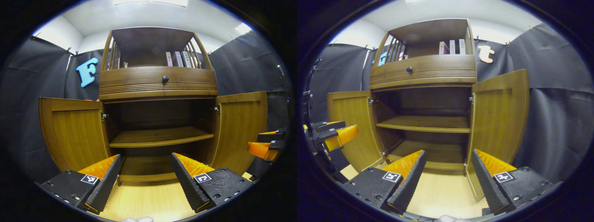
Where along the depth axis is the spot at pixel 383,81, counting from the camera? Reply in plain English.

That's 13.3 inches.

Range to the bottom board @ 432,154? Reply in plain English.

About 21.1 inches from the camera.

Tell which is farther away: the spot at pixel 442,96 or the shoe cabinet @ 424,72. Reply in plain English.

My answer is the spot at pixel 442,96.

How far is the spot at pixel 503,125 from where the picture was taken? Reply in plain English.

About 5.4 inches from the camera.

